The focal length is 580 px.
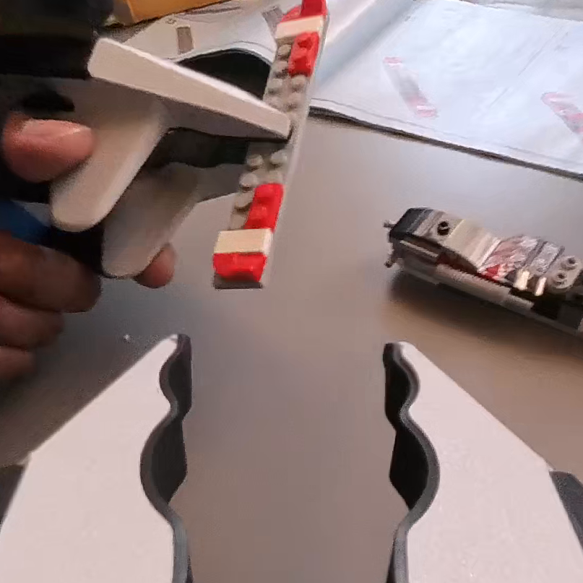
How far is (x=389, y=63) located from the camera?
0.370 metres

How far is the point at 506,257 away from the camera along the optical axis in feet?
0.706

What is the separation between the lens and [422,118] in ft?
1.074

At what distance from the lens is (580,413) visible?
190mm

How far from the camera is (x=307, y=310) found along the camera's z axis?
0.248m

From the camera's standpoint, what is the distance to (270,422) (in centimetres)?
21.1

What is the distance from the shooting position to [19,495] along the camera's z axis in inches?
3.24

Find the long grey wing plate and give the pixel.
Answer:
(274, 150)

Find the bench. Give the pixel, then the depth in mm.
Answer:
(352, 420), 204 mm
